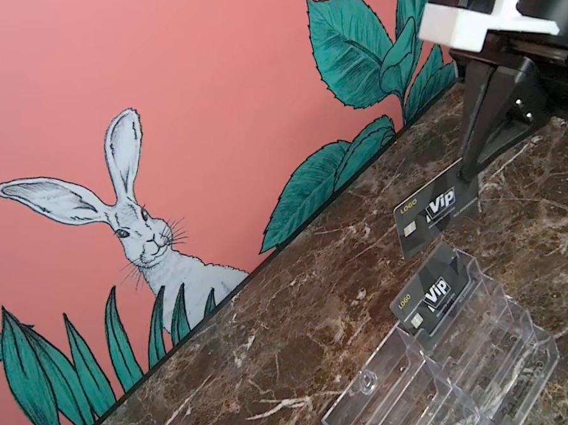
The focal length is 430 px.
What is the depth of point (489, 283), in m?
0.428
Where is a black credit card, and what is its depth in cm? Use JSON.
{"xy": [447, 194], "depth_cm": 34.4}
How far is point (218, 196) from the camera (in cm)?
62.7
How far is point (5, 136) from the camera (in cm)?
45.2
